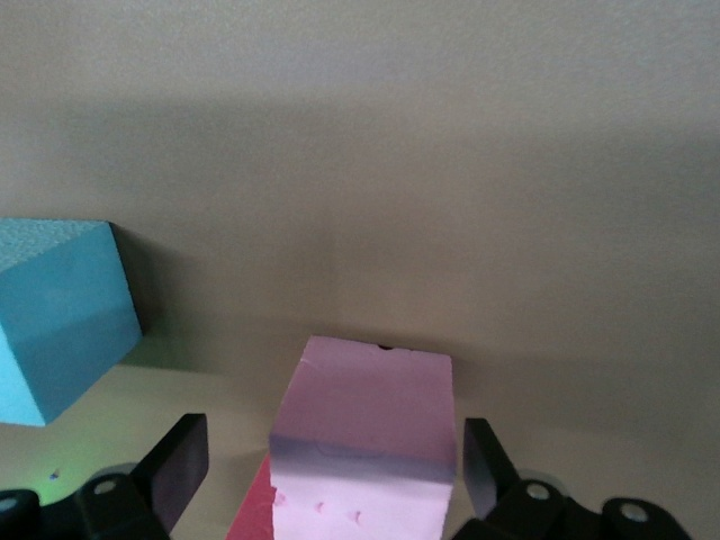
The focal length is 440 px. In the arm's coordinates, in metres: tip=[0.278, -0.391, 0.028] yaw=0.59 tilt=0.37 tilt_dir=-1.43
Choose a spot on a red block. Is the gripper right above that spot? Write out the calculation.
Red block: pixel (254, 512)
Spot straight below the gripper: (336, 439)
Offset right in the image ≈ -0.041 m
Offset up in the image ≈ -0.053 m
Image right, in the arm's axes = (cos(yaw), sin(yaw)) = (cos(0.59), sin(0.59)) = (0.831, 0.556)
Image up, in the arm's axes = (-sin(yaw), cos(yaw)) = (-0.556, 0.831)
Move = offset right * image right + offset up * image up = -0.041 * (0.831, 0.556) + (-0.053) * (-0.556, 0.831) = (-0.005, -0.067) m
Goal = tip + move = (0.278, -0.391) + (-0.005, -0.067) = (0.273, -0.458) m
Distance to move = sqrt((-0.005)^2 + (-0.067)^2) = 0.067 m
Lined up (within 0.02 m)? 0.067 >= 0.02, so no
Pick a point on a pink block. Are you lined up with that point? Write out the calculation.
Pink block: pixel (367, 440)
Spot straight below the gripper: (336, 439)
Offset right in the image ≈ 0.015 m
Offset up in the image ≈ 0.019 m
Image right, in the arm's axes = (cos(yaw), sin(yaw)) = (cos(0.59), sin(0.59)) = (0.831, 0.556)
Image up, in the arm's axes = (-sin(yaw), cos(yaw)) = (-0.556, 0.831)
Move = offset right * image right + offset up * image up = 0.015 * (0.831, 0.556) + 0.019 * (-0.556, 0.831) = (0.002, 0.024) m
Goal = tip + move = (0.278, -0.391) + (0.002, 0.024) = (0.280, -0.367) m
Distance to move = sqrt(0.002^2 + 0.024^2) = 0.024 m
Lined up (within 0.02 m)? 0.024 >= 0.02, so no
